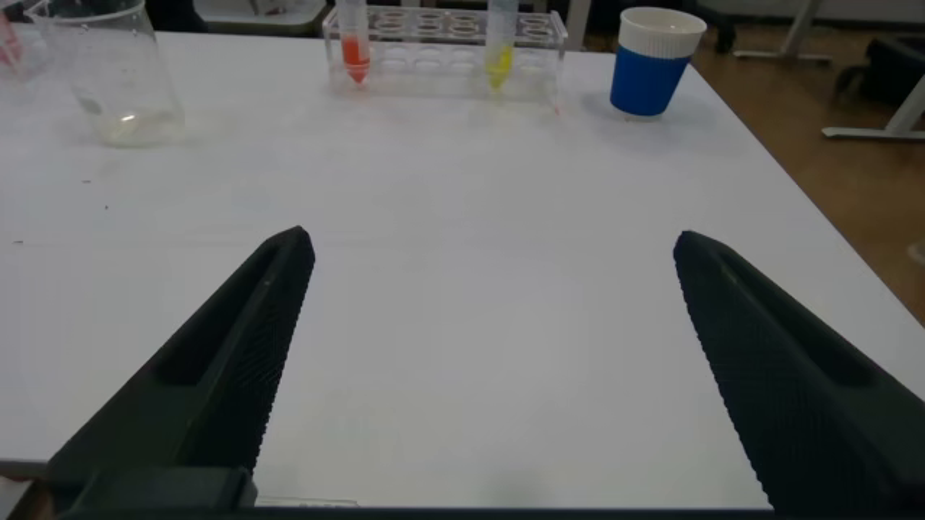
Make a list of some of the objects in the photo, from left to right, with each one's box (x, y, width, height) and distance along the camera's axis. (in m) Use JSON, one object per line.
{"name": "clear beaker", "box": [26, 0, 158, 146], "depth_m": 0.365}
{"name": "clear test tube rack", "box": [322, 6, 245, 102], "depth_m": 0.522}
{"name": "tube with red liquid", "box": [337, 0, 33, 84], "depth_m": 0.457}
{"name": "tube with yellow liquid", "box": [486, 0, 33, 91], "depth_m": 0.449}
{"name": "blue and white cup", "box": [610, 7, 97, 110], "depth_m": 0.426}

